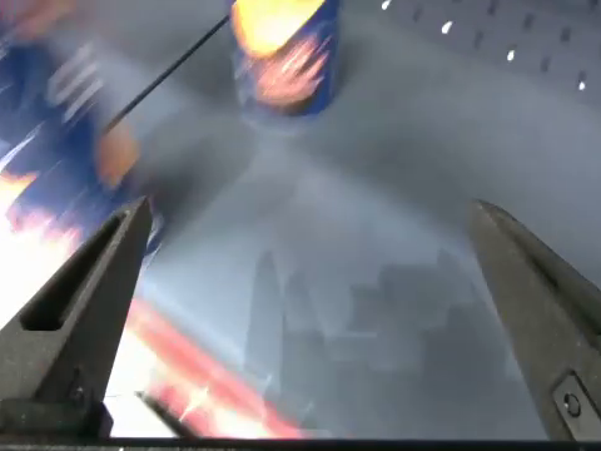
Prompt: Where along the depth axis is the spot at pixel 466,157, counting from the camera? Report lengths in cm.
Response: 28.2 cm

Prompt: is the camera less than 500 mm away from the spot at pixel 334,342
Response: Yes

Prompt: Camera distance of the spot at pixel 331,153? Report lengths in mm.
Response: 281 mm

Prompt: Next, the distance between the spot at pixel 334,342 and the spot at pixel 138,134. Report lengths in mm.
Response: 194 mm

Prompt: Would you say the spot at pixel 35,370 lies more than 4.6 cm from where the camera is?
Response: Yes

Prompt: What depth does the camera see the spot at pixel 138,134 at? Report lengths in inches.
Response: 11.2 in

